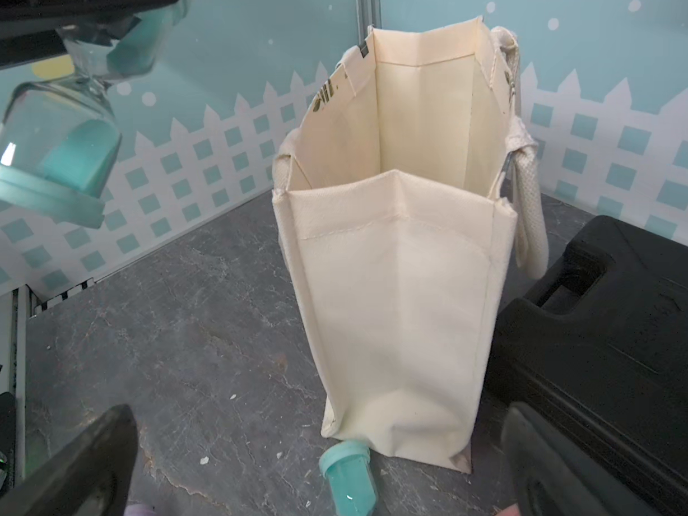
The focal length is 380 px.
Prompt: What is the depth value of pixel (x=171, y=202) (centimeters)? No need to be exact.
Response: around 66cm

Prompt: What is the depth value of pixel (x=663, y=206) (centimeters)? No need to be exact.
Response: around 51cm

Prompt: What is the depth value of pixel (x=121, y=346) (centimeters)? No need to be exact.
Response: around 47cm

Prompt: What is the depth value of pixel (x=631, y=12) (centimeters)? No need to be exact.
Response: around 43cm

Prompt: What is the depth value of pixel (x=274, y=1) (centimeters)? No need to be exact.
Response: around 61cm

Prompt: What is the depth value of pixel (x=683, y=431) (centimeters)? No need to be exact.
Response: around 29cm

